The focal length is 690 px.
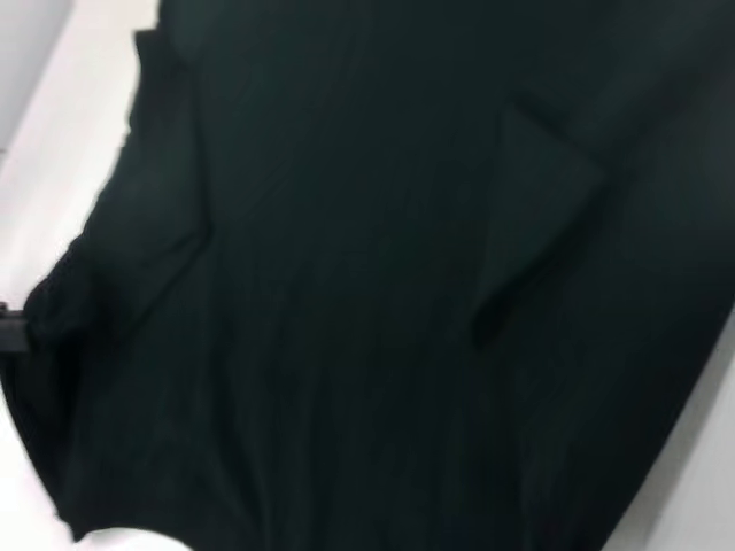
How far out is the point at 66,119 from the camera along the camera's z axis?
2.131 ft

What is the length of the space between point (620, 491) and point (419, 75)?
8.30 inches

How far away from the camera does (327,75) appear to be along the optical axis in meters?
0.388

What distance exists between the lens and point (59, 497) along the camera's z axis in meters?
0.432

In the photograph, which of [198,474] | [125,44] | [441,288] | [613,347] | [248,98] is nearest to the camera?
[613,347]

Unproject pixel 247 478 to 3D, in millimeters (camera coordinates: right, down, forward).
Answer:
(-59, 93, 323)

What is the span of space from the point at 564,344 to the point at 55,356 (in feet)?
1.237

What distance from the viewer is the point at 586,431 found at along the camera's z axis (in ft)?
0.735

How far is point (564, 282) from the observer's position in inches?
9.73

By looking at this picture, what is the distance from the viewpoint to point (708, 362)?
21.0 cm

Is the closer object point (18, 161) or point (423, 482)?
point (423, 482)

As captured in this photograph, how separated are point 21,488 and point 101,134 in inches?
11.10

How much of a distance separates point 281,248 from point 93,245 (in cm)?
20.0

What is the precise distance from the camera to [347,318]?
31.3 centimetres

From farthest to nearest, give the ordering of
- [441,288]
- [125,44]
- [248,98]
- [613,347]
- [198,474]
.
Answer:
[125,44] → [248,98] → [198,474] → [441,288] → [613,347]

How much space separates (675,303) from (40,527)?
1.301 feet

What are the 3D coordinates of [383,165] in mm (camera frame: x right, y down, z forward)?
(4, -53, 332)

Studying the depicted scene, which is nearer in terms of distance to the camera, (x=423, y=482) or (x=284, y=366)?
(x=423, y=482)

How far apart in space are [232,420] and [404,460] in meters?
0.109

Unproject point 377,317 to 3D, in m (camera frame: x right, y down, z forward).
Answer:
(0.001, 0.017, 0.301)

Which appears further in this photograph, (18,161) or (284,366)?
(18,161)

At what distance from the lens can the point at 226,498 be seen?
32.8 centimetres

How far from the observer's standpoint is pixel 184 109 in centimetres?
48.2
